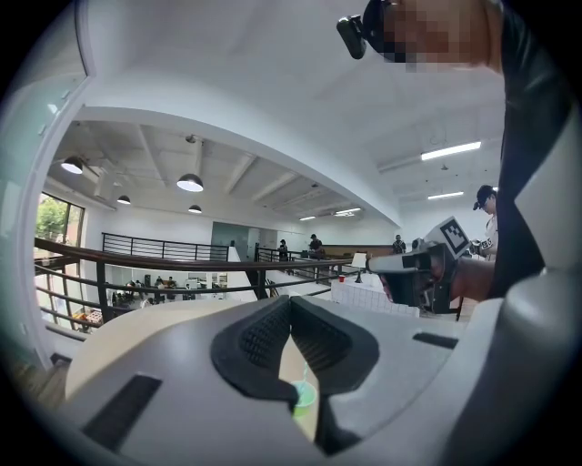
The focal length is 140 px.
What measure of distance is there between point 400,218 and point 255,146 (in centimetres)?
628.7

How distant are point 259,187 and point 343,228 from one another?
180.43 inches

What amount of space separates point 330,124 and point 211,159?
3655 millimetres

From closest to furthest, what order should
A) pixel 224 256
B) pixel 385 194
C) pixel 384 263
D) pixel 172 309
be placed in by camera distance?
pixel 384 263, pixel 172 309, pixel 385 194, pixel 224 256

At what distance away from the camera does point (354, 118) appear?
2.085 meters

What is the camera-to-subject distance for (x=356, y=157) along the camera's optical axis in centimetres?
256.6

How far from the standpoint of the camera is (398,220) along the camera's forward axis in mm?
4654

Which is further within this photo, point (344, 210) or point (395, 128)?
point (344, 210)

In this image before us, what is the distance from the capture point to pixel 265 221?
7564 millimetres

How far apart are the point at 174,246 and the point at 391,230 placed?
9.574 m

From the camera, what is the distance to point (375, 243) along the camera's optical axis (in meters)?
5.721

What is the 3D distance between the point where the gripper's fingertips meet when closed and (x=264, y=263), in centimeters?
122.2

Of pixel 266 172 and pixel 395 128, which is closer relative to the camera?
pixel 395 128

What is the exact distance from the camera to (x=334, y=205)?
20.503 ft

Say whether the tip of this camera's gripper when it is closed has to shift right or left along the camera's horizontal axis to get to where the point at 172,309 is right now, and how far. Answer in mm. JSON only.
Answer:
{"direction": "left", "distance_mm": 667}

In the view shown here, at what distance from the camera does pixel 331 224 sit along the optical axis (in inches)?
288.43

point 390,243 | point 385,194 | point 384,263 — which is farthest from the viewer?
point 390,243

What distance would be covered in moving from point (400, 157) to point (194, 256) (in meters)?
8.424

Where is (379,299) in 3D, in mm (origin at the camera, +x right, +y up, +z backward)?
(853, -656, -1105)

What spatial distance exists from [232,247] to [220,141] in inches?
224.49

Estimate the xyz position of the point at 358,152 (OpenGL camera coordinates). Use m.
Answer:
(1.552, 1.816, -2.697)

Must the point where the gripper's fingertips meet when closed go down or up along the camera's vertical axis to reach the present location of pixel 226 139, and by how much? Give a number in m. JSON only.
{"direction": "up", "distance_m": 0.953}

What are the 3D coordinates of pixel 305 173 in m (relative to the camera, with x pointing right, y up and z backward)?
(0.192, 0.786, -1.755)

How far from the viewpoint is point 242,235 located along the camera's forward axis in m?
7.139

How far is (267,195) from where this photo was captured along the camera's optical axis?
601.2cm

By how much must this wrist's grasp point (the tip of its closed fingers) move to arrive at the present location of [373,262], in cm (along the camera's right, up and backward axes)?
(13.5, 0.0, -10.4)
